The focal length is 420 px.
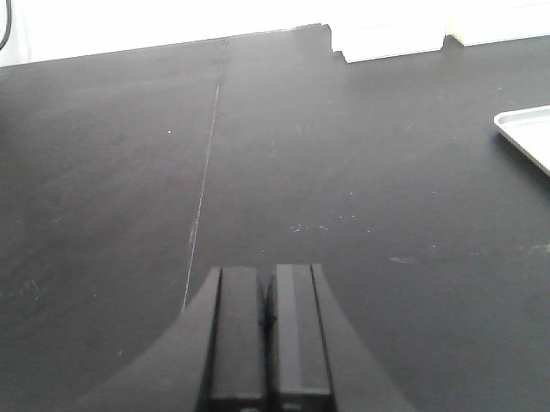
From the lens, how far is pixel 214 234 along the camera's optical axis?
0.341 meters

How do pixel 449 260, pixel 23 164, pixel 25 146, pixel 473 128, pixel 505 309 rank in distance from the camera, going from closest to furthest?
1. pixel 505 309
2. pixel 449 260
3. pixel 473 128
4. pixel 23 164
5. pixel 25 146

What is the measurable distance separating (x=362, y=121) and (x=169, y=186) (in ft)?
0.698

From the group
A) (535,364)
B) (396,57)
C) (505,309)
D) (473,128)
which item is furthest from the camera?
(396,57)

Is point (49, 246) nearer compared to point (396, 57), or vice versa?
point (49, 246)

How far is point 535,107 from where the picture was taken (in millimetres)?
435

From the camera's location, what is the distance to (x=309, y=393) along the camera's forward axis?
7.3 cm

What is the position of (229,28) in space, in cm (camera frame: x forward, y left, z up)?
(76.0, 8.2, 32.1)

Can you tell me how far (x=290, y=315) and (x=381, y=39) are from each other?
21.80 inches

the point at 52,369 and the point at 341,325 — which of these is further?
the point at 52,369

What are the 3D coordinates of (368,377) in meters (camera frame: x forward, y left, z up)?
(0.076, -0.016, -0.030)

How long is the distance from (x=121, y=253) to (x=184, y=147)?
0.529 feet

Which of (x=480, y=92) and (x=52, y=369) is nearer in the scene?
(x=52, y=369)

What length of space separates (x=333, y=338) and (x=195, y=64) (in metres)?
0.648

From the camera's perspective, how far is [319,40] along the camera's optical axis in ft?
2.236

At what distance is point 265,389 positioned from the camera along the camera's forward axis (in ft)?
0.250

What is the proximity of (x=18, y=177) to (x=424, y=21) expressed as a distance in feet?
1.689

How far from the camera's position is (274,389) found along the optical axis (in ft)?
0.248

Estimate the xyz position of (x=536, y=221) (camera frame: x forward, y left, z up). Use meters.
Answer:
(0.311, -0.186, -0.011)

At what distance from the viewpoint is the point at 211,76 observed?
0.618m

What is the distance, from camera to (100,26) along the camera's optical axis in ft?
2.438

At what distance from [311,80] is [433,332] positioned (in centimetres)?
39.2

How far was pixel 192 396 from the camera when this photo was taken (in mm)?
71
